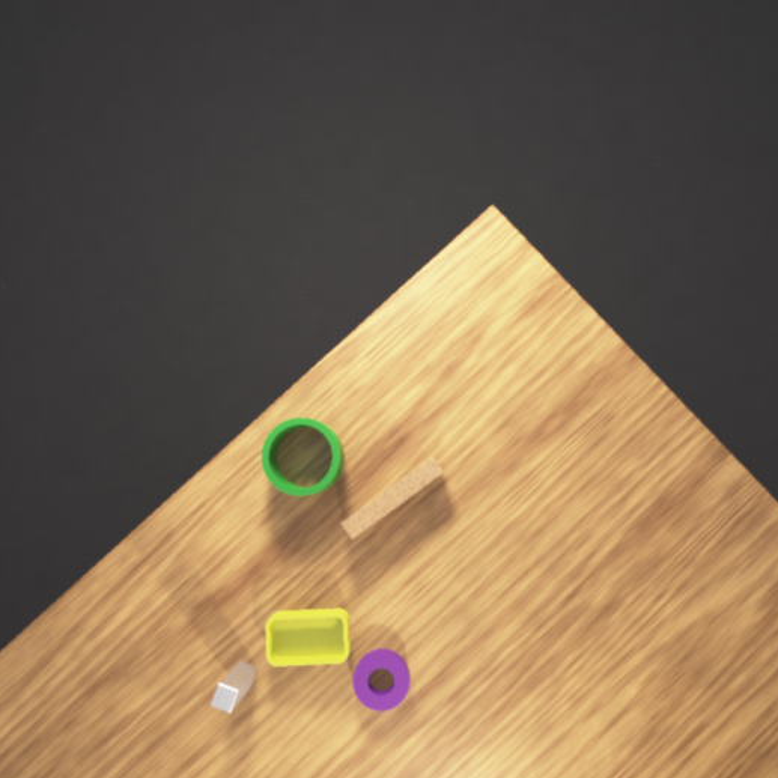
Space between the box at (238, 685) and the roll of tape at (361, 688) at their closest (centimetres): 11.9
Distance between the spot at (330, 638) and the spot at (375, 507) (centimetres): 17.4
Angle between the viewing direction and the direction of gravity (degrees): 7
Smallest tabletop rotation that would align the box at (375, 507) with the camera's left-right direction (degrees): 36
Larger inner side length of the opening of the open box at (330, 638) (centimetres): 8.9
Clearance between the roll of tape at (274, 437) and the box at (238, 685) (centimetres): 21.5
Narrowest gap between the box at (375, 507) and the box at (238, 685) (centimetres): 19.7
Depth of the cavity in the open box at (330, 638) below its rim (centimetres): 2.1
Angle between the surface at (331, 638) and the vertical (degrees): 90
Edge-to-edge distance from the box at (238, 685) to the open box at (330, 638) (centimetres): 2.3
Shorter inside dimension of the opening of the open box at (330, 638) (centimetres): 5.0
